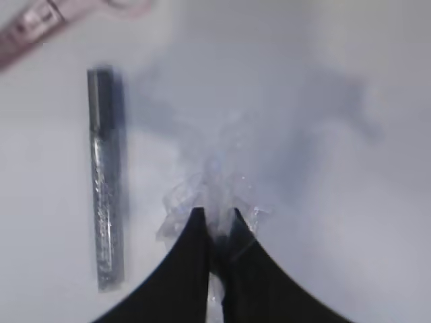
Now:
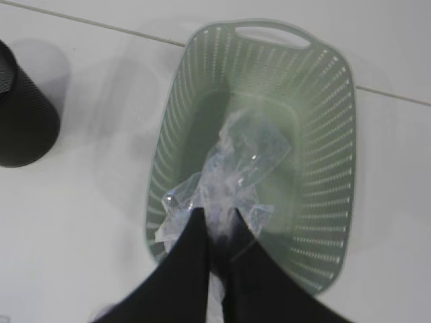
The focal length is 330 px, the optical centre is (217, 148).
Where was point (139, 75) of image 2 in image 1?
out of view
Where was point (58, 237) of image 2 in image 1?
out of view
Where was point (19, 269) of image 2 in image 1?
out of view
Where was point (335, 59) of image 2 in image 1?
out of view
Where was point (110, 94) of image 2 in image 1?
out of view
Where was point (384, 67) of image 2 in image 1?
out of view
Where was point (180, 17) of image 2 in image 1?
out of view
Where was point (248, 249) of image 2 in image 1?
on the gripper
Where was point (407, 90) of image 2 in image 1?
out of view
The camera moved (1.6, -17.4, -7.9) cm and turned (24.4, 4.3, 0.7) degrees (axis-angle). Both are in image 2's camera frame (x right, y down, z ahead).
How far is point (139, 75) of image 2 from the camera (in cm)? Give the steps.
Match in image 1: out of view, so can't triangulate
Estimated depth ~ 35.5 cm
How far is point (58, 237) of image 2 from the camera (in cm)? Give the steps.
Match in image 1: out of view, so can't triangulate
Estimated depth ~ 29.9 cm
